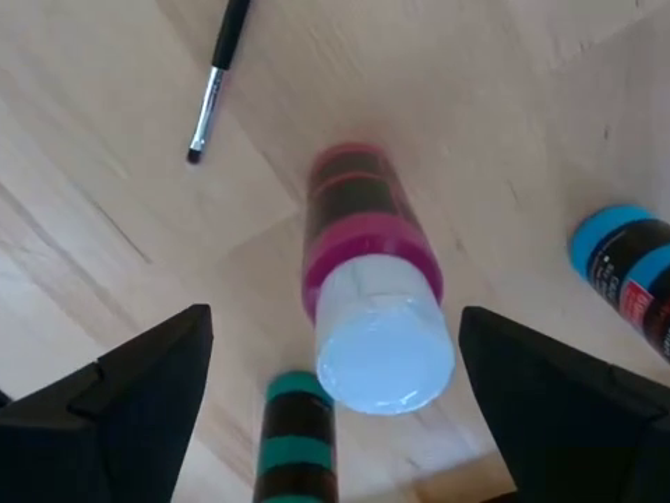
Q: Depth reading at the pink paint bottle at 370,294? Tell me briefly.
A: 8.7 cm.
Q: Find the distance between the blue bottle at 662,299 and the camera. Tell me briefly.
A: 14.4 cm or so.
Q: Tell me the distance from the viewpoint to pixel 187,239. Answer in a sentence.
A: It's about 18.2 cm away.
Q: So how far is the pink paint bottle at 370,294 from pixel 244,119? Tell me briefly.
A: approx 10.0 cm
